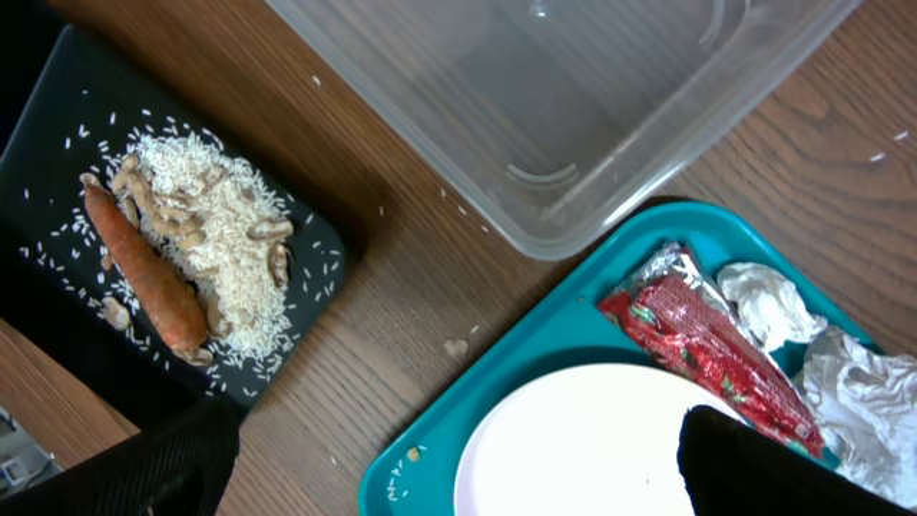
Query: Give the coordinates of the carrot relative to where the fingertips meet when the gripper is closed, in cm, camera axes x right, y up, z forward.
Result: [-18.1, 0.8, 19.2]
Query: Please provide the x, y, z coordinates, in cm, of the red shiny wrapper in a frame centered at the closed fingertips of the gripper and aligned with the camera (x right, y up, z forward).
Result: [11.9, -0.4, 14.7]
